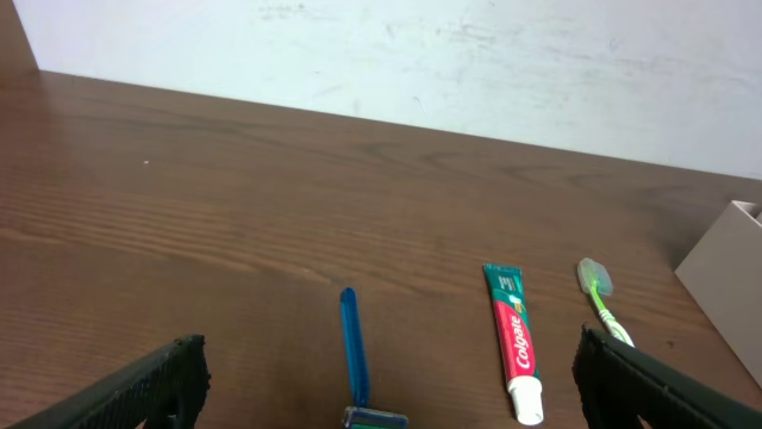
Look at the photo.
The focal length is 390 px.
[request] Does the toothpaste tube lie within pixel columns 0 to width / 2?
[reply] no
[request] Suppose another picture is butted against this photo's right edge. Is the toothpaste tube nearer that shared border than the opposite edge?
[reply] yes
